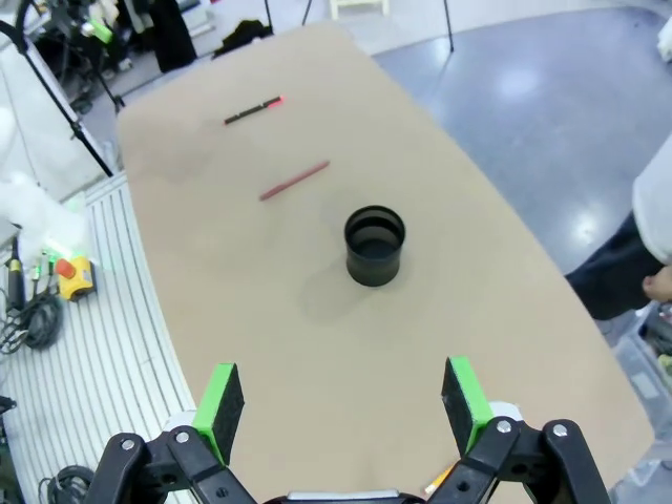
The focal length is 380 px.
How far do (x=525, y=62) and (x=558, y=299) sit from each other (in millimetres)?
2352

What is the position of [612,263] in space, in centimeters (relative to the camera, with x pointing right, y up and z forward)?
(74.1, -0.1, 83.3)

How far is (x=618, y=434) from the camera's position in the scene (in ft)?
1.428

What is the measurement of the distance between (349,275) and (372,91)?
417 millimetres

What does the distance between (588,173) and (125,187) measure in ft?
7.030

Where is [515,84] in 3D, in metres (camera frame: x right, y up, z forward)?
(1.134, 1.128, 2.049)

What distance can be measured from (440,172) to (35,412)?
1.024 m

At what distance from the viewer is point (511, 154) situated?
1815 mm

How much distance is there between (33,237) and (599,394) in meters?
1.169

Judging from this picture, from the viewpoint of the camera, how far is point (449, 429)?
47.8 cm

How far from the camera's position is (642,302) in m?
0.791

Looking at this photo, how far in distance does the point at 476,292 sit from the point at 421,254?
10.4cm

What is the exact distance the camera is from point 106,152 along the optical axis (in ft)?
6.511

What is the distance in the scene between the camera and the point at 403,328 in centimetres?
54.4

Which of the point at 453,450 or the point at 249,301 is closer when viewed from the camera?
the point at 453,450

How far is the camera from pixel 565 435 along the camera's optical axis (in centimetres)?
8.3

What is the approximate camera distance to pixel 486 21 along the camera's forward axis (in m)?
2.361

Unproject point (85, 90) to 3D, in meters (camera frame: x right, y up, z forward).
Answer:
(-1.937, 1.330, 2.287)

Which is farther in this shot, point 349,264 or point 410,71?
point 410,71

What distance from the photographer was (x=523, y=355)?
1.671ft

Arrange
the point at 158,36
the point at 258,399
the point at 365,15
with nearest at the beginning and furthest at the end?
the point at 258,399 → the point at 158,36 → the point at 365,15

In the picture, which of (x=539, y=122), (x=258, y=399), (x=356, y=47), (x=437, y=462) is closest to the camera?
(x=437, y=462)
